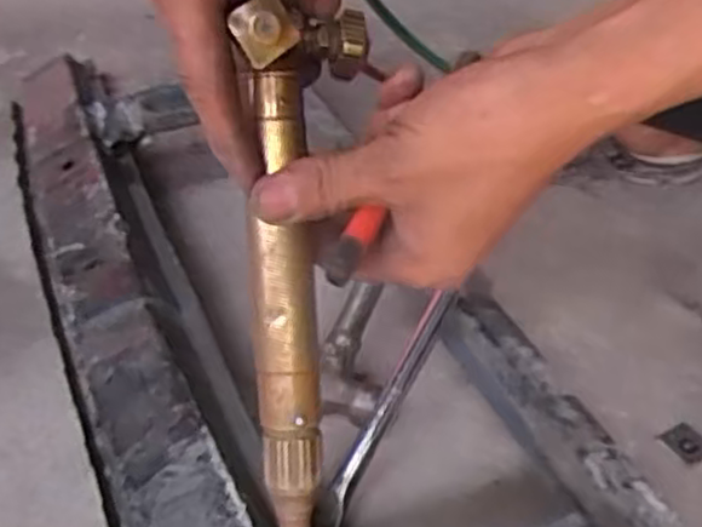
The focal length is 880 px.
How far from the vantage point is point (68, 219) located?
0.85m

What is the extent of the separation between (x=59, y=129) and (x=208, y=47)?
0.71 m

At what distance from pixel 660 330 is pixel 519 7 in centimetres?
79.6

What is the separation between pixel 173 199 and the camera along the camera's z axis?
1.05 meters

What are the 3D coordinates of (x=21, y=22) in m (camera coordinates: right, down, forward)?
(-0.542, -0.395, 1.495)

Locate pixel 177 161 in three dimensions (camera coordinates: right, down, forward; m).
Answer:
(-0.210, -0.122, 1.088)

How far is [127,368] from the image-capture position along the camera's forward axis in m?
0.67

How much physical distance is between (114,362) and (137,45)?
29.92 inches

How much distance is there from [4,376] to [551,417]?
0.51 m

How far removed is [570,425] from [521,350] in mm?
76

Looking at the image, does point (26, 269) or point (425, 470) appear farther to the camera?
point (26, 269)

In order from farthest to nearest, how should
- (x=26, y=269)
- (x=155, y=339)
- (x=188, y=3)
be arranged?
(x=26, y=269) → (x=155, y=339) → (x=188, y=3)

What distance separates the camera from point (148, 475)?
0.59m

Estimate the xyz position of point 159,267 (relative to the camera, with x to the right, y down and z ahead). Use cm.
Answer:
(-17.0, 0.4, 79.1)

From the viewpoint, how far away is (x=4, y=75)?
1.30 meters

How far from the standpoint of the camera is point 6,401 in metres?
0.81

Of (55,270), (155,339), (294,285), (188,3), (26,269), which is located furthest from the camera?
(26,269)

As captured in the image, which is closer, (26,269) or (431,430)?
(431,430)

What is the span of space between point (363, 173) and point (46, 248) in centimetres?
58.5

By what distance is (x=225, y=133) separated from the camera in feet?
1.11

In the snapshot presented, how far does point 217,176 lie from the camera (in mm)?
1089

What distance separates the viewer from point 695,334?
831 millimetres

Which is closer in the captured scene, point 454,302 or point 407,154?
point 407,154
